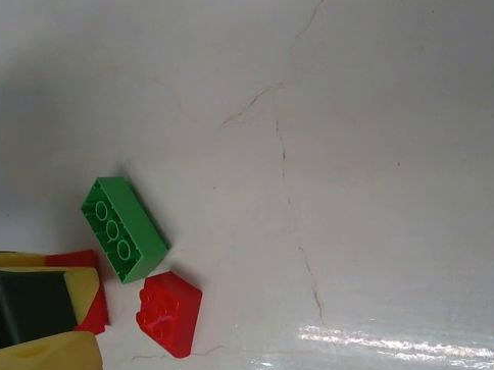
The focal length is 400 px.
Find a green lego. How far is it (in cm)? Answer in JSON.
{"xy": [128, 235], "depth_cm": 25.3}
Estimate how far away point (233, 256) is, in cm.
22.9
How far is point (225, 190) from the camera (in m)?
0.227
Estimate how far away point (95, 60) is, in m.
0.282
